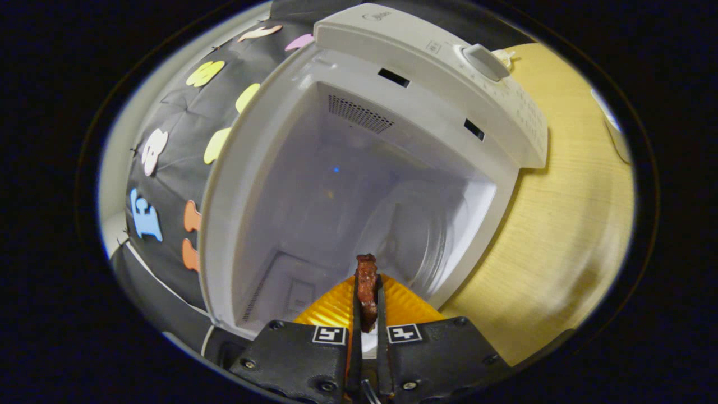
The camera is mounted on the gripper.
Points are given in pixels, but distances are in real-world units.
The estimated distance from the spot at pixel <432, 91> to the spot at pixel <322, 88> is 7.1 centimeters.
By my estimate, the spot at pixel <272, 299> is 22.2 centimeters from the camera.
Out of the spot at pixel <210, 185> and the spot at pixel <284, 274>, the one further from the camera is the spot at pixel <284, 274>.
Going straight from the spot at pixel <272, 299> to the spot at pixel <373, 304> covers 21.8 centimeters.
